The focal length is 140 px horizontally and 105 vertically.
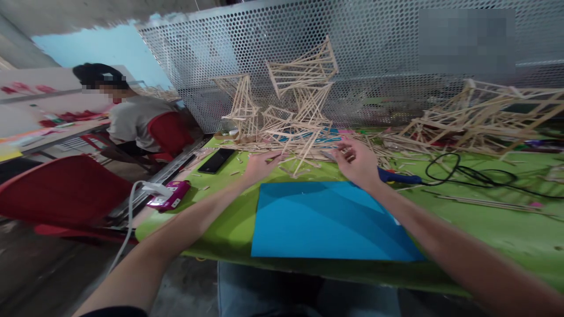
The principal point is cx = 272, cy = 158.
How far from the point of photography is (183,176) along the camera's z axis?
476 millimetres

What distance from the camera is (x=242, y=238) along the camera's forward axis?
286mm

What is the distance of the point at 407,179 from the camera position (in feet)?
1.17

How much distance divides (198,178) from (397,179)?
0.58 m

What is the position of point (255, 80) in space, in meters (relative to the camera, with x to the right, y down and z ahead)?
(-0.065, -0.397, 0.530)

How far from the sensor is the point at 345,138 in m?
0.58

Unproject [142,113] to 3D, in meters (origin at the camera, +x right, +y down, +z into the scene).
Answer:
(-0.977, -0.454, 1.042)

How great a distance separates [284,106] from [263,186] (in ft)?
1.58

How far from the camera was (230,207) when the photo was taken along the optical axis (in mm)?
350

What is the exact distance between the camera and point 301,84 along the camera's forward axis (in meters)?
0.43

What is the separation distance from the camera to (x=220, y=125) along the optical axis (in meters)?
0.74

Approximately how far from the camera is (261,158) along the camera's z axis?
336mm

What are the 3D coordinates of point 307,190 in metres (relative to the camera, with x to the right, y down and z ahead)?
(0.095, 0.116, 0.376)

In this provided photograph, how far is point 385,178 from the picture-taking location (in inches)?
14.48

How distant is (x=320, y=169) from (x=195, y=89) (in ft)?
2.13

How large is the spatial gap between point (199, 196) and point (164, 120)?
1.26 meters

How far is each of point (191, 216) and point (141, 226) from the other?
0.585 feet

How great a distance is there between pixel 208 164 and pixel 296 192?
29.68 inches
